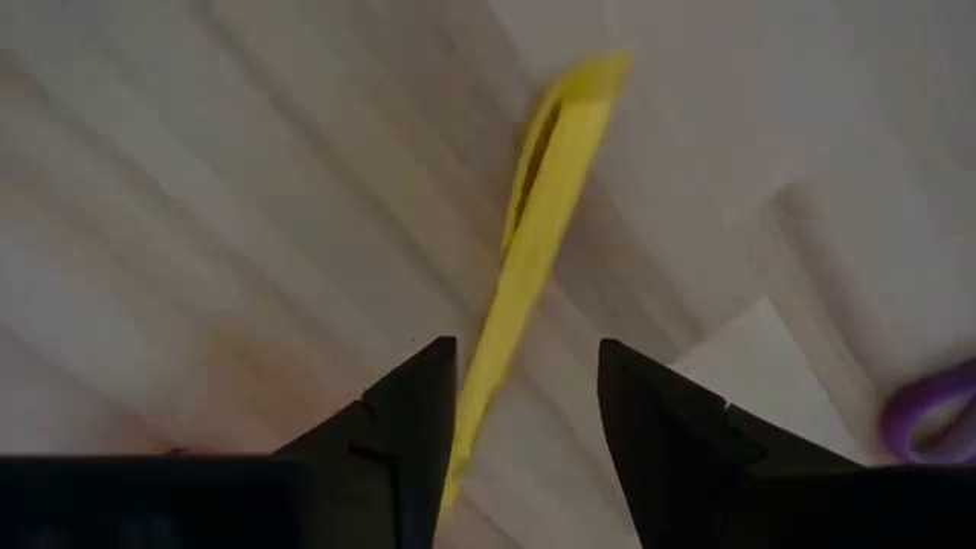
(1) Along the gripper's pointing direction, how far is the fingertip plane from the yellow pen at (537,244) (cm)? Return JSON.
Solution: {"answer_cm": 2.8}
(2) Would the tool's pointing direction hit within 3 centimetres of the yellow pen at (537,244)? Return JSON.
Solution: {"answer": true}
